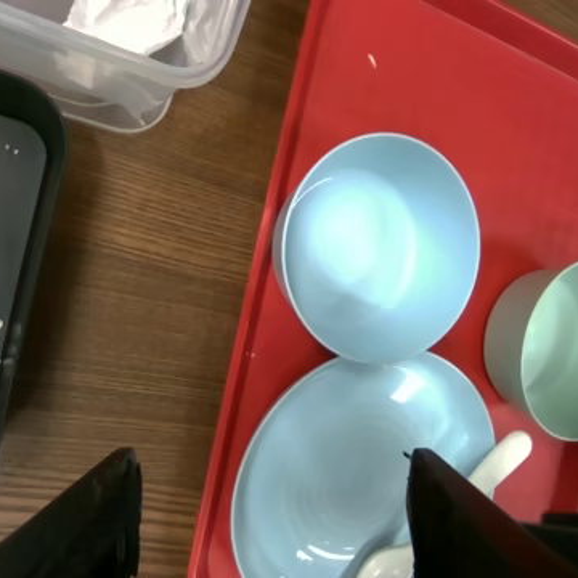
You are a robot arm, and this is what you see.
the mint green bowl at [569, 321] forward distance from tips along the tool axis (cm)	26
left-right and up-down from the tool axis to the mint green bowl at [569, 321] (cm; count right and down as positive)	22, 12
